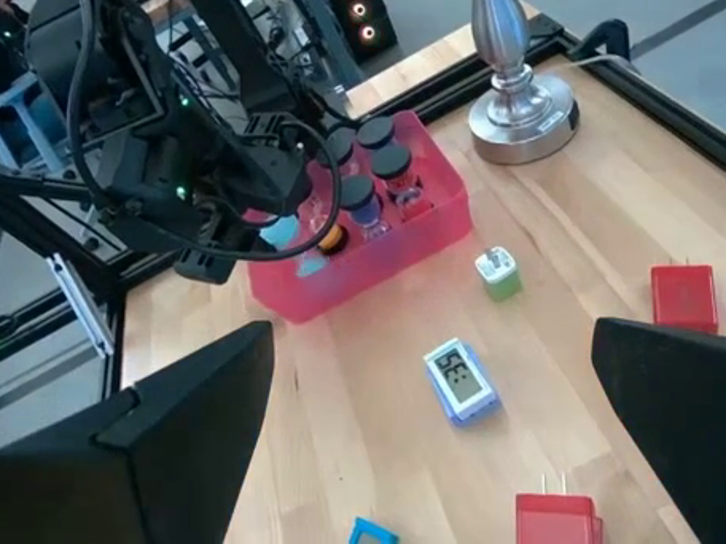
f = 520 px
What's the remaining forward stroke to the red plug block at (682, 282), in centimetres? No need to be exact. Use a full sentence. Along where the gripper points, the separation between its tips and the red plug block at (682, 282) is 29 centimetres.
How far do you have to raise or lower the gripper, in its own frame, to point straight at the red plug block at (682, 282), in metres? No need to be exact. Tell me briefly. It's 0.11 metres down in the gripper's frame.
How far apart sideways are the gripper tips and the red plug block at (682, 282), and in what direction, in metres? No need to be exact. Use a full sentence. The left/right displacement of the red plug block at (682, 282) relative to the tool tip is 0.23 metres to the right.
